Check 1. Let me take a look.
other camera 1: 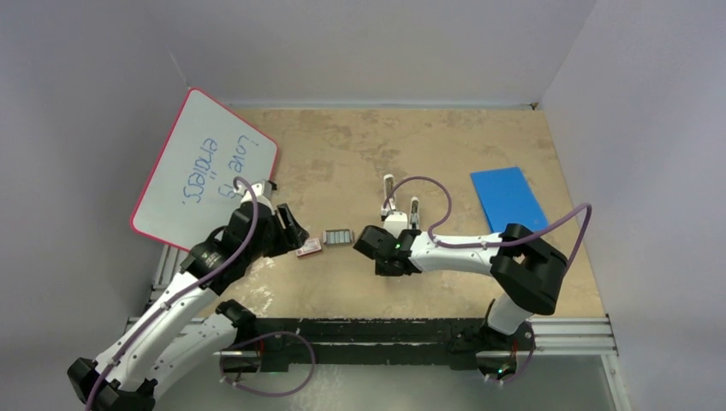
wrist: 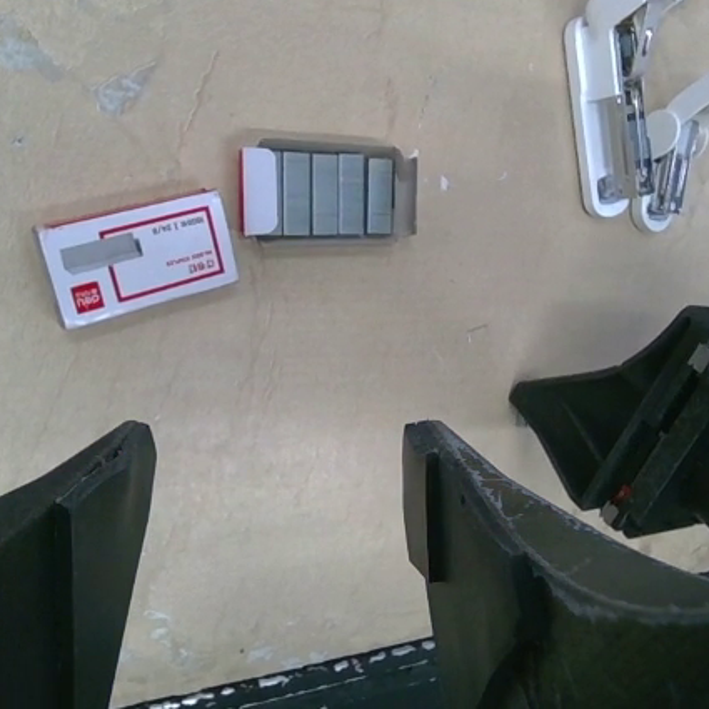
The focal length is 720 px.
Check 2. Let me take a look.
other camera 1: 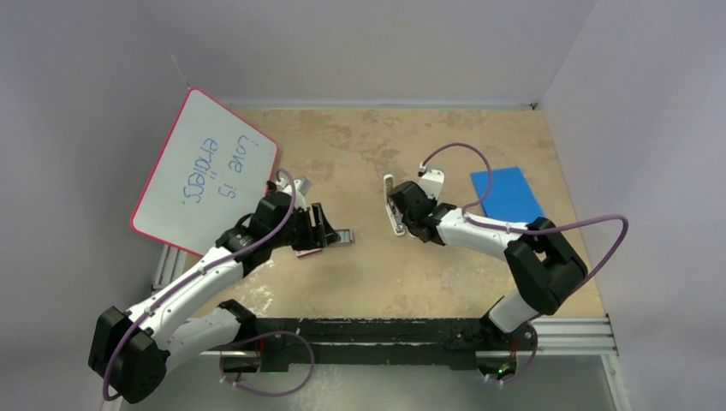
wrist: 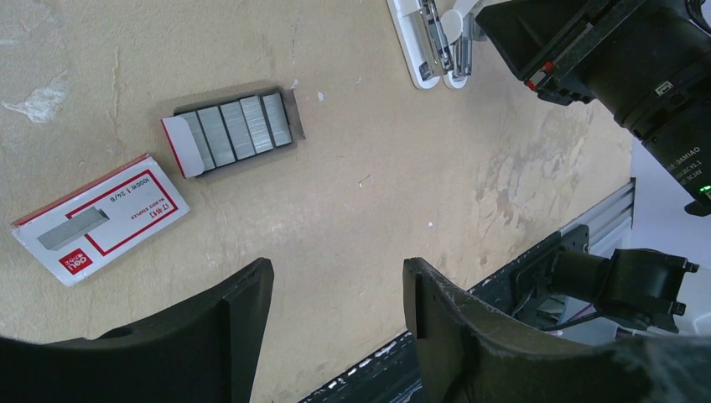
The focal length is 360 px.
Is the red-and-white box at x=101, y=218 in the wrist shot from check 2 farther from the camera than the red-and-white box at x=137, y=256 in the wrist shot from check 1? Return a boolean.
False
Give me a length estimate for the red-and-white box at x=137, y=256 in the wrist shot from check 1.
2.7 inches
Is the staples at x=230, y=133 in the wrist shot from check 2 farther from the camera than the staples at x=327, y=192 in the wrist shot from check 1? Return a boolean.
False
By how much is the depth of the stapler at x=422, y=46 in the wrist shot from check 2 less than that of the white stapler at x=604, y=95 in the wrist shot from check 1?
2.5 inches
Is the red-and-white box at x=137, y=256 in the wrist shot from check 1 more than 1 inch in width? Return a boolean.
True
